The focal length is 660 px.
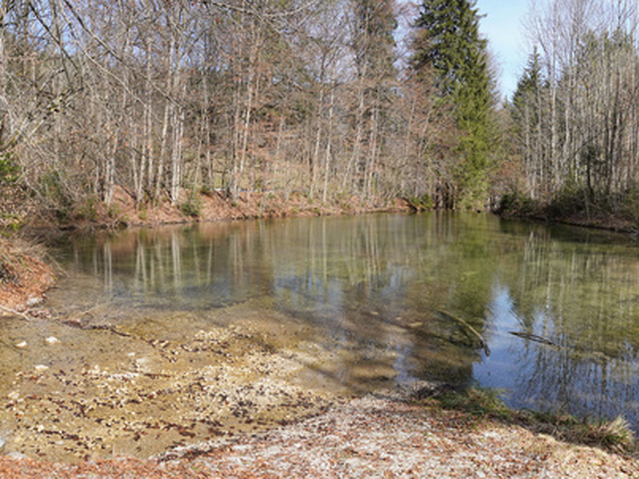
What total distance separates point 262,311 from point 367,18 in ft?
94.6

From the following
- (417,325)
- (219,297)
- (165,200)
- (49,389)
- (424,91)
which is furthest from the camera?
(424,91)

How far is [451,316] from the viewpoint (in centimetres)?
1003

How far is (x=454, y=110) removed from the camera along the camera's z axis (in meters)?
39.4

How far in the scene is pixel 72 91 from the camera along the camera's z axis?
762 centimetres

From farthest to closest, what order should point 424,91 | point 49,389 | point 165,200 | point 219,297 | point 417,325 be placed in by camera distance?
point 424,91 > point 165,200 > point 219,297 > point 417,325 > point 49,389

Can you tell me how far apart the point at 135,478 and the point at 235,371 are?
119 inches

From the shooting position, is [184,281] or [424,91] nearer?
[184,281]

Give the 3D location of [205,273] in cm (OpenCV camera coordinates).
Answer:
(-240, 71, 1367)

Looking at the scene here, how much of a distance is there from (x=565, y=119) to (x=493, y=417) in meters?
33.8

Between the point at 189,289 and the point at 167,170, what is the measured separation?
17644 mm

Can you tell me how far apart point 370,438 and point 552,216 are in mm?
30205

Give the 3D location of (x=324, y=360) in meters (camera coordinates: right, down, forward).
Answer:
(0.04, 1.37, 7.45)

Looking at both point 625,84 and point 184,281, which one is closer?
point 184,281

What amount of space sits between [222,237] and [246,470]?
57.8 ft

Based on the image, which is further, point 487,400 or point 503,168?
point 503,168

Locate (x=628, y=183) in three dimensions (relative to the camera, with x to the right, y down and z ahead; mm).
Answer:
(13036, -2385, 28270)

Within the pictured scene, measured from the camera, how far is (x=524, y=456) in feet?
14.9

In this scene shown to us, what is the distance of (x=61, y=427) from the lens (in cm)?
513

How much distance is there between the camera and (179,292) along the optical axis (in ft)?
37.4

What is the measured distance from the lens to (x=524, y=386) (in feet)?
22.5

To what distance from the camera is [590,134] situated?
105 ft

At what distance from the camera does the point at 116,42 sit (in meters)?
7.97
